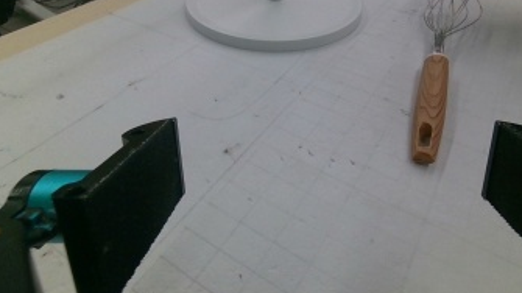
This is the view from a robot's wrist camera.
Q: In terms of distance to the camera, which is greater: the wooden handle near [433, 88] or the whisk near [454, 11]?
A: The whisk.
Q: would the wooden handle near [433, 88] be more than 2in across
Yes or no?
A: No.
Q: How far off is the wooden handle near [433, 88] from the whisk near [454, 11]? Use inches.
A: 8.6in.
